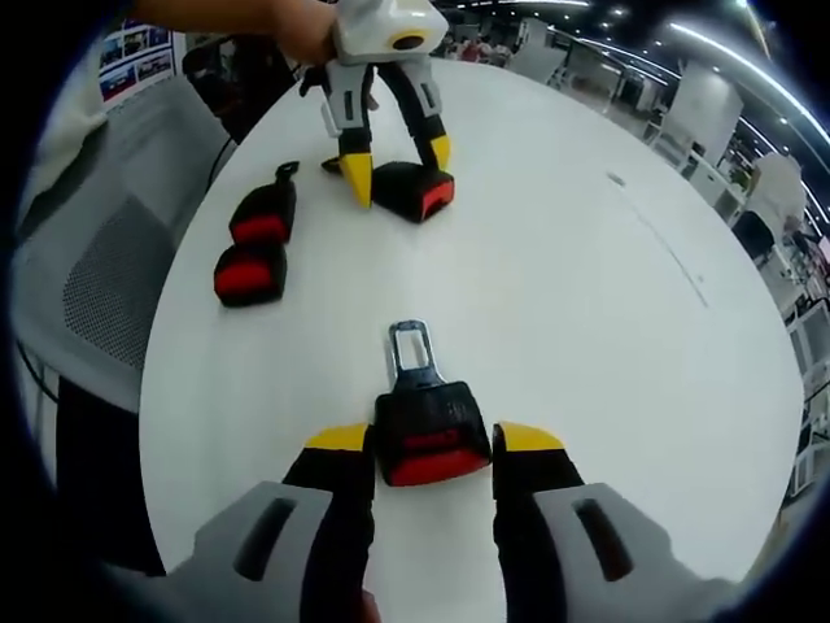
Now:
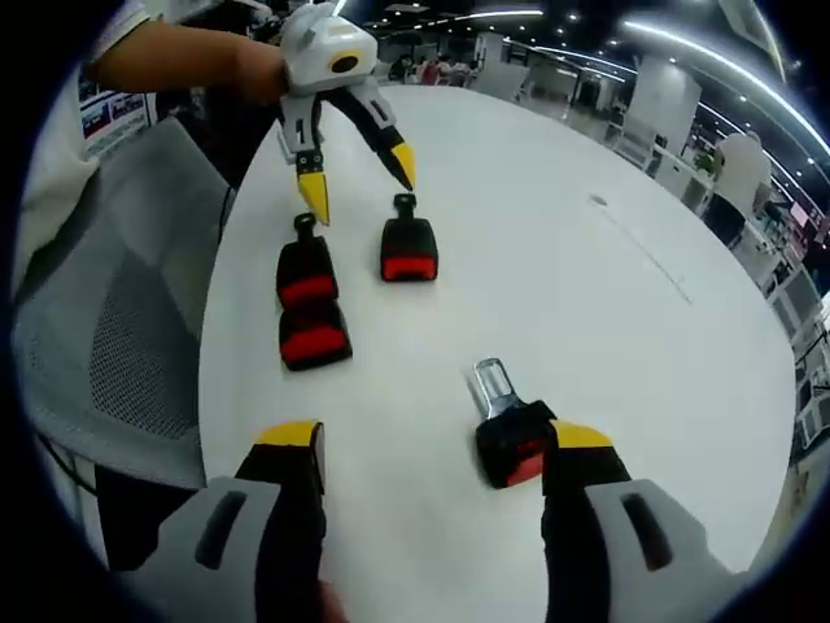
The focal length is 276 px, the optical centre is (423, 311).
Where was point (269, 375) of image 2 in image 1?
[210, 310]
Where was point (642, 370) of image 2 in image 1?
[638, 373]
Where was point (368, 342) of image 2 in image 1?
[306, 286]
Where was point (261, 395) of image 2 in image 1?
[198, 328]
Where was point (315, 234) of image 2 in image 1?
[291, 180]
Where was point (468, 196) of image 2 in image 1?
[468, 156]
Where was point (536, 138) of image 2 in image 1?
[562, 116]
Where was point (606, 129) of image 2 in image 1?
[645, 128]
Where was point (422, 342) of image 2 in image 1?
[362, 291]
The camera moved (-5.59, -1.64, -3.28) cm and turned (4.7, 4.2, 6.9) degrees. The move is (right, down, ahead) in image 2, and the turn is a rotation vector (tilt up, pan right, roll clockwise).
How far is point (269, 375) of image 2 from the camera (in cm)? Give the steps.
In image 1: (210, 310)
Lens distortion: too large to triangulate
Depth ≈ 18.7 cm
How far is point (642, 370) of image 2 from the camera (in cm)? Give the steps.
In image 1: (638, 373)
Lens distortion: too large to triangulate
Depth ≈ 21.4 cm
